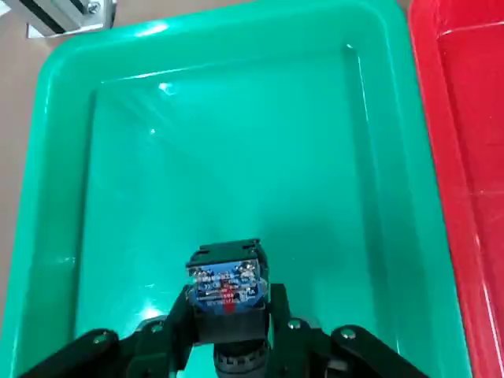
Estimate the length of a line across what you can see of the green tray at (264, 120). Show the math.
True span ~ 26.3 cm
Edge pixels: (23, 188), (435, 188)
Apparent span = 435 - 23 = 412 px
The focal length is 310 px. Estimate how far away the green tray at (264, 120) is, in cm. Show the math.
Depth = focal length * true span / apparent span = 310 * 26.3 / 412 = 19.8 cm
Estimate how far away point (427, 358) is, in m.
0.155
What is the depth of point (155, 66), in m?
0.238
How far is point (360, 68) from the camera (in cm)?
21.2
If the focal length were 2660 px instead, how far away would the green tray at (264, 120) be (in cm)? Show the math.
Depth = focal length * true span / apparent span = 2660 * 26.3 / 412 = 169.8 cm
